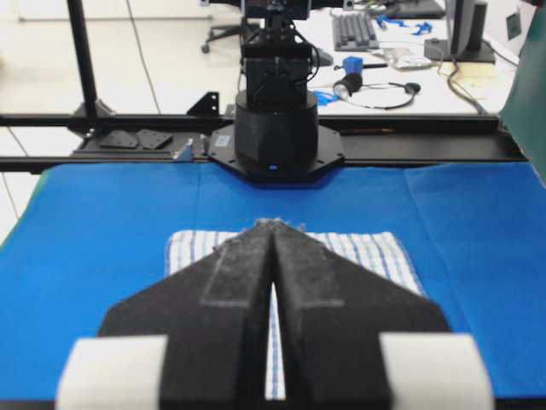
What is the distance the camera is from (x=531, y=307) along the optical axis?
55.2 cm

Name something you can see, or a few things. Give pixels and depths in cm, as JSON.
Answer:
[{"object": "black table rail", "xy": [409, 145], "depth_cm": 85.2}]

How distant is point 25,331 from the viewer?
1.675 ft

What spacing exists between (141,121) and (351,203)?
377 millimetres

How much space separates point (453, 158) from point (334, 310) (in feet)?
2.577

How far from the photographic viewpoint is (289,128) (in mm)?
703

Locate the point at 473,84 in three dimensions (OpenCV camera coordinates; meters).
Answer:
(0.428, -0.271, 1.164)

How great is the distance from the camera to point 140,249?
24.57 inches

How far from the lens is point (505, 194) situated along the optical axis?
73.7 cm

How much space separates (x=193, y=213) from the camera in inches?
27.07

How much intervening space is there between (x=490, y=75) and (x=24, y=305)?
1.068 meters

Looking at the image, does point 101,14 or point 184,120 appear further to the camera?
point 101,14

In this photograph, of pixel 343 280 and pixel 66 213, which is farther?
pixel 66 213

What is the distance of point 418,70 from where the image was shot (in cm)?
124.1

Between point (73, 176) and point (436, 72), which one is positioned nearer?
point (73, 176)

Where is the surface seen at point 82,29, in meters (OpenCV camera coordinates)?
(-0.276, -0.270, 0.817)

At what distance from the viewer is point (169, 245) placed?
2.015 feet

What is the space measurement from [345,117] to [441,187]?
0.212m
